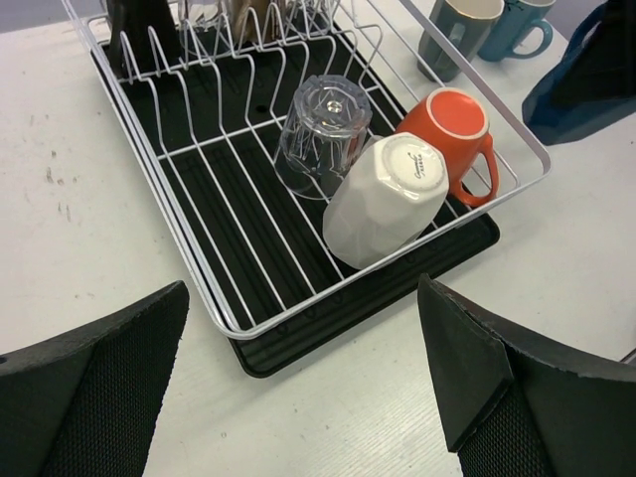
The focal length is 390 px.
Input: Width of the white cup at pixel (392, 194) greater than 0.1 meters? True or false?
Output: false
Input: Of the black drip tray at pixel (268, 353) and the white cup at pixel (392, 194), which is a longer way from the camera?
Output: black drip tray
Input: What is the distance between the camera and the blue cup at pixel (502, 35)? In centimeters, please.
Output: 55.2
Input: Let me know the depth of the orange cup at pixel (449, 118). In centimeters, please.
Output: 32.1
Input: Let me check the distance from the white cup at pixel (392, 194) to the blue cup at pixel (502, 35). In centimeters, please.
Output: 43.6
